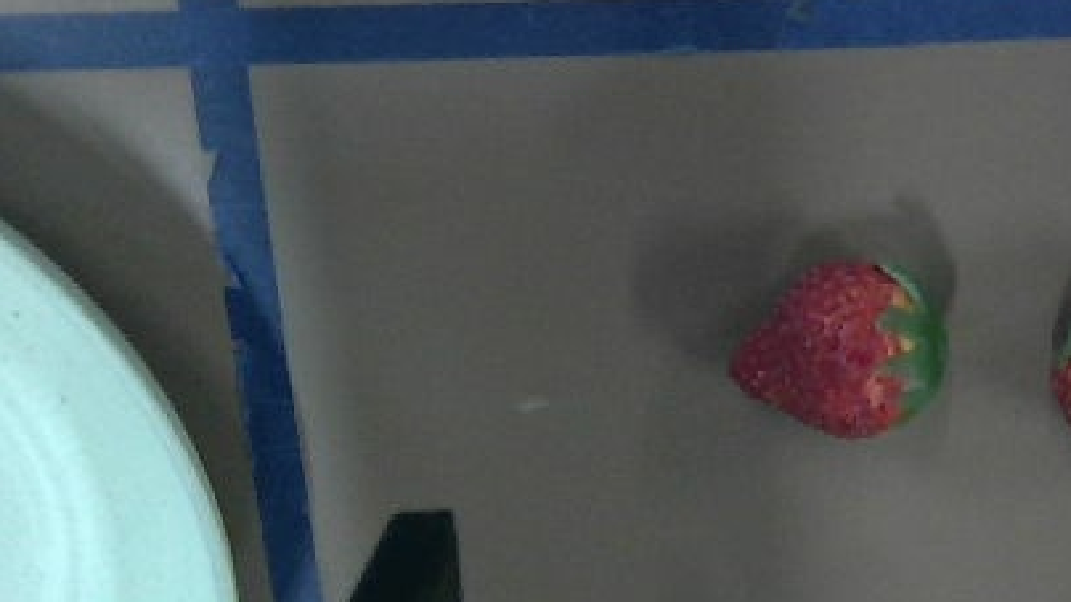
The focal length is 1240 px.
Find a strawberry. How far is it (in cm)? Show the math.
Position in the image: (849, 356)
Edge pixels: (796, 418), (911, 282)
Size in the image = √((911 − 796)² + (418 − 282)²) = 178 px
Actual size ≈ 3.1 cm
Distance = focal length × actual size ÷ size in the image = 1240 × 3.1 ÷ 178 = 21.6 cm
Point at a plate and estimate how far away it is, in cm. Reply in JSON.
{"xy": [30, 576], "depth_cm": 23.6}
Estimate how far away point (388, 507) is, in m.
0.24
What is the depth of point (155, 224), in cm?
21.9
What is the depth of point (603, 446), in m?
0.24
